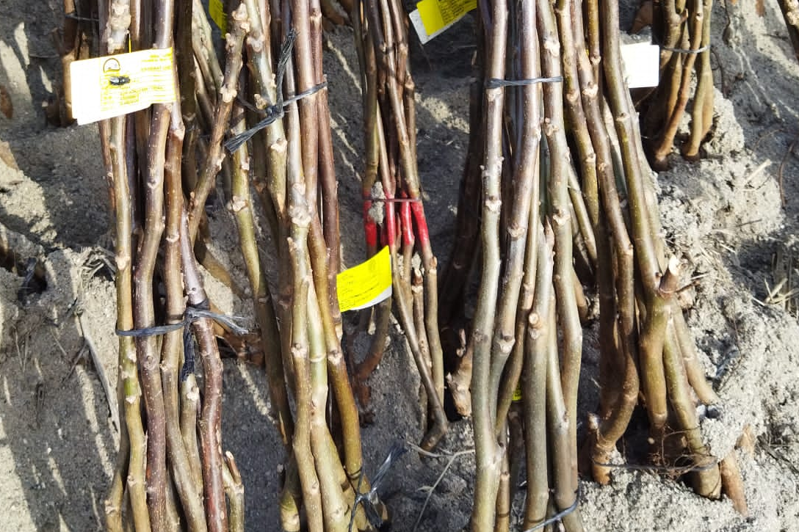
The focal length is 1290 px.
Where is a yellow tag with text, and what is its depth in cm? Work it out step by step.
Location: (120, 84)
Opposite edges: (70, 95), (172, 72)
Size in pixels = sqrt((172 - 70)**2 + (95 - 72)**2) = 105 px
Actual size ~ 7.8 cm
Depth = focal length * actual size / size in pixels = 1290 * 7.8 / 105 = 95.8 cm
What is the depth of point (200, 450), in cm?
106.3
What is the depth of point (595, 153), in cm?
112.2
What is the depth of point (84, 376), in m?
1.372
